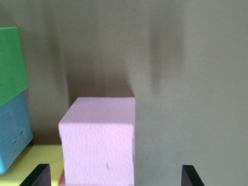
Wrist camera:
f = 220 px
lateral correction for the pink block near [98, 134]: left
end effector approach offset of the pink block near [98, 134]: 7 mm
